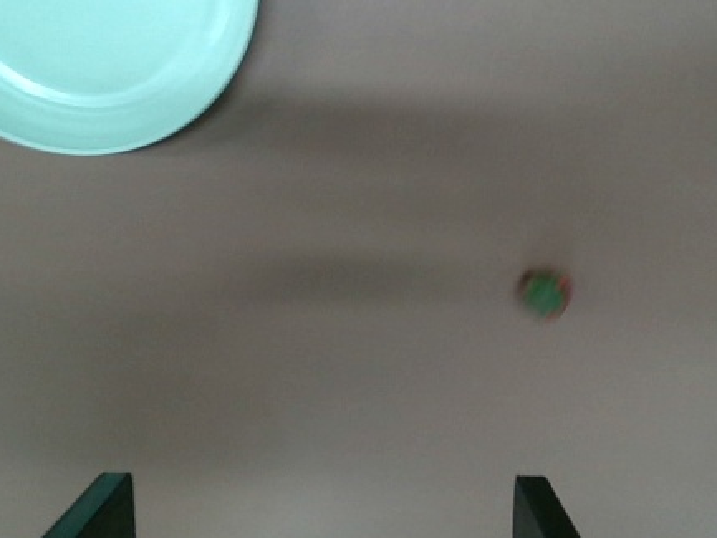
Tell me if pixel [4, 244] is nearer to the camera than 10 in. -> No.
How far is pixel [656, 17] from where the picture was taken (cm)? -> Roughly 36.1 cm from the viewpoint.
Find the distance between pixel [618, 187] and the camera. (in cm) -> Its depth is about 40.3 cm.
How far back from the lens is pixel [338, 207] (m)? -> Roughly 0.400 m from the viewpoint.
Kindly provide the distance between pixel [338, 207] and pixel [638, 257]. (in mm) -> Somewhere around 203 mm.
